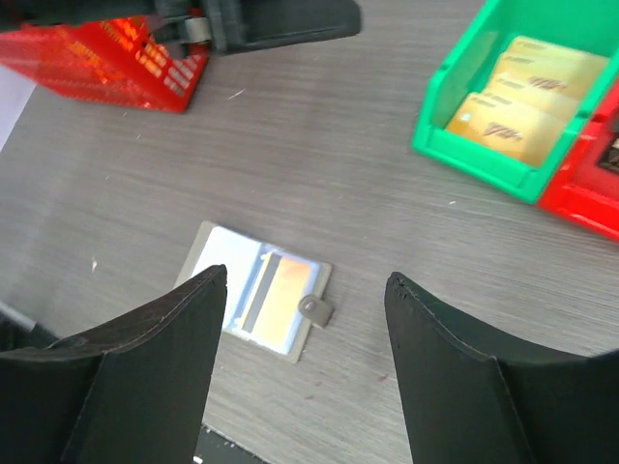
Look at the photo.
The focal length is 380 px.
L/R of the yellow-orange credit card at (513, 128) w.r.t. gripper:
right
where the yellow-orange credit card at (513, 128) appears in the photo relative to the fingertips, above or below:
above
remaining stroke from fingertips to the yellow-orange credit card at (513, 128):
0.223 m
